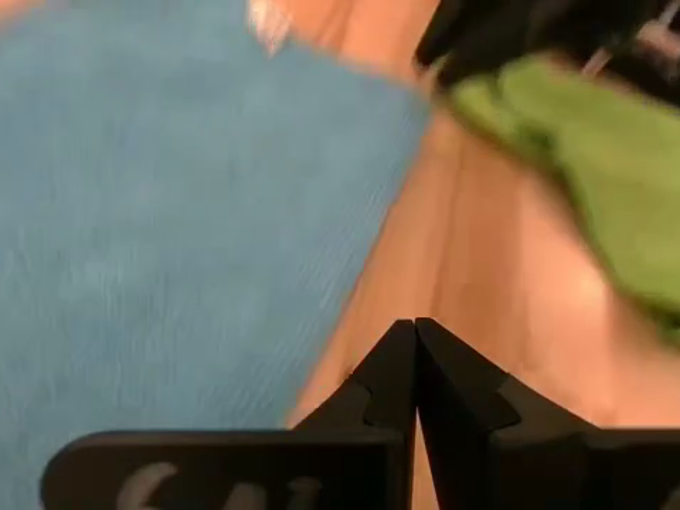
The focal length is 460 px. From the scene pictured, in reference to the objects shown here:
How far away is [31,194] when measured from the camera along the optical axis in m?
0.14

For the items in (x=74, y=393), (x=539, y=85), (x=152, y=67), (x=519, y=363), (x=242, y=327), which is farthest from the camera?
(x=539, y=85)

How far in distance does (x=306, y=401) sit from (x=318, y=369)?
0.035 ft

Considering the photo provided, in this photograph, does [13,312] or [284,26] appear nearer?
[13,312]

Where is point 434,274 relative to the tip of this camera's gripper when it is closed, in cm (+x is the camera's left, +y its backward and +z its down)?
(-1.9, -6.6, -1.3)

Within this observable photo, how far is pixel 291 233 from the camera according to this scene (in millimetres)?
165

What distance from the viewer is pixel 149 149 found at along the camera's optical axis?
0.17 meters

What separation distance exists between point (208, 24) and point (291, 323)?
15.8 centimetres

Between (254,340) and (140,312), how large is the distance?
32 millimetres

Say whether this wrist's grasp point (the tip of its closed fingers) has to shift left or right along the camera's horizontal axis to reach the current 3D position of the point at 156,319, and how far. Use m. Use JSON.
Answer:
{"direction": "left", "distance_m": 0.068}

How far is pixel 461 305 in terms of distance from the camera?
170mm

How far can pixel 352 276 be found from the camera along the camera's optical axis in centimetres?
16.2

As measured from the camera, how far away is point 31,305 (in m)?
0.12

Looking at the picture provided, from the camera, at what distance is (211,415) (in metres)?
0.12

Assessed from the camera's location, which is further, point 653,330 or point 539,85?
point 539,85

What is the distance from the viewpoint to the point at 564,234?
0.21 meters

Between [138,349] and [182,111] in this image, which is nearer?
[138,349]

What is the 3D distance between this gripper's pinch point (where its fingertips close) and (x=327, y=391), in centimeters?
3.9

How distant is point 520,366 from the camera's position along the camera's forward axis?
0.531ft

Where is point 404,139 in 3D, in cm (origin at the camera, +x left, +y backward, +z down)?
(-3.1, -21.8, -5.5)

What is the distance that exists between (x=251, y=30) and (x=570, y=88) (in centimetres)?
19.7

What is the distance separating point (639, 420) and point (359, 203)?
136 millimetres

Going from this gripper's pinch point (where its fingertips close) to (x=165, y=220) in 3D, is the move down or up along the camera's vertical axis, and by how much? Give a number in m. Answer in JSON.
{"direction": "up", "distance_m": 0.031}

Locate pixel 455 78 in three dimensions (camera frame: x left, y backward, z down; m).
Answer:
(-0.045, -0.177, -0.069)

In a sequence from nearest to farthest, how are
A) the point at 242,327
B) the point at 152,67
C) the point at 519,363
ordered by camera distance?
the point at 242,327, the point at 519,363, the point at 152,67

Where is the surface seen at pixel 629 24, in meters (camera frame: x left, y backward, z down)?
(-0.111, -0.168, -0.088)

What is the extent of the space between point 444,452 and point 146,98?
0.546 ft
